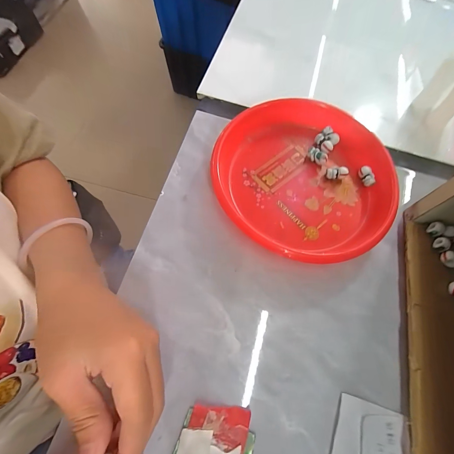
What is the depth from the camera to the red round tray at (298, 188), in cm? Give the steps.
Opposite edges: (211, 182), (399, 182)
True size across the view: about 20.4 cm
Apparent size = 399 - 211 = 188 px
Focal length: about 240 px
Distance from the camera = focal length * true size / apparent size = 240 * 20.4 / 188 = 26.0 cm
